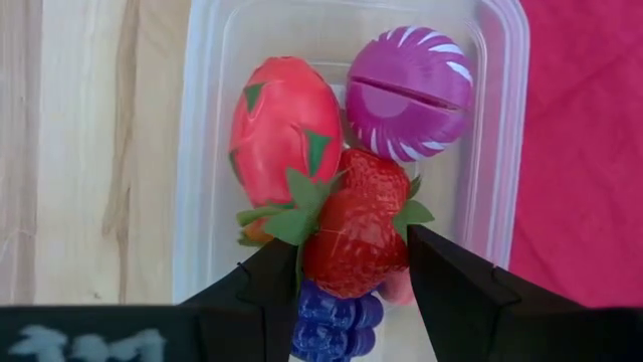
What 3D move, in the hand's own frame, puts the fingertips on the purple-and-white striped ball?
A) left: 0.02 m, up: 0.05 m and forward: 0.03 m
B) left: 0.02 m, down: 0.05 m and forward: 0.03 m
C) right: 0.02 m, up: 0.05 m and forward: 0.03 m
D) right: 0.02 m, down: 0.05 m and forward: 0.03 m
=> C)
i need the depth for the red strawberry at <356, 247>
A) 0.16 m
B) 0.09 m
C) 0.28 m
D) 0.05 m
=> B)
